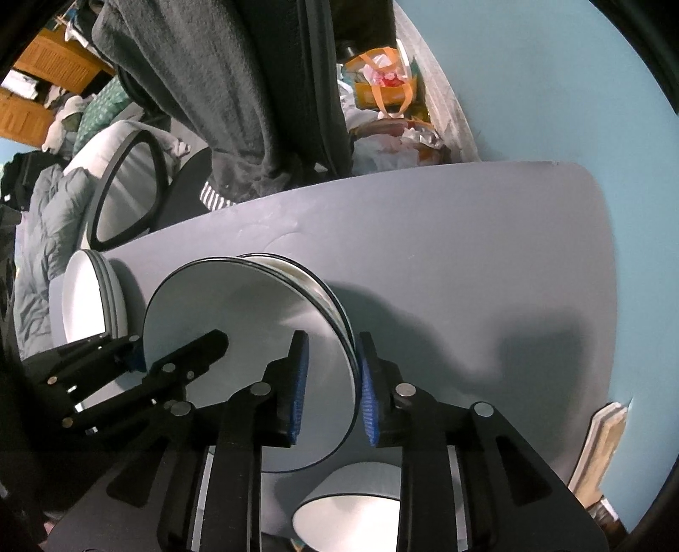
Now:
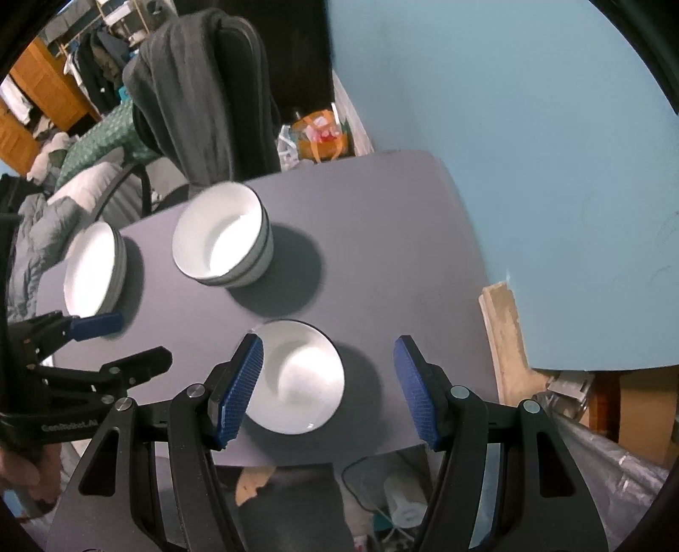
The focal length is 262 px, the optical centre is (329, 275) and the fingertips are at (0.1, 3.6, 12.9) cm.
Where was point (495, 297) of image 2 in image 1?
[610, 433]
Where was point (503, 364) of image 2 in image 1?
[580, 490]
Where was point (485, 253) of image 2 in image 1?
[617, 354]
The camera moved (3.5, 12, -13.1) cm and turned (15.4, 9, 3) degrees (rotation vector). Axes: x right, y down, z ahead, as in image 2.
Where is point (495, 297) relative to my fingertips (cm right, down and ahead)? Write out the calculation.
Same point in image 1: (610, 433)
Lens distortion: too large to triangulate
Estimated depth ≈ 23.4 cm
Right of the camera ≈ 17.3 cm
Down from the camera ≈ 2.3 cm
From the fingertips = (right, down, depth) - fingertips = (17.3, 2.3, 23.4) - (0.1, 3.6, 12.9) = (17.2, -1.3, 10.5) cm
Is that point where the fingertips would close? no
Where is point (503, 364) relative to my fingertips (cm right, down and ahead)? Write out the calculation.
Same point in image 1: (580, 490)
Lens distortion: too large to triangulate
Estimated depth ≈ 21.8 cm
Right of the camera ≈ 18.1 cm
Down from the camera ≈ 9.2 cm
From the fingertips = (right, down, depth) - fingertips = (18.1, 9.2, 21.8) - (0.1, 3.6, 12.9) = (18.0, 5.6, 8.9) cm
Is that point where the fingertips would close? no
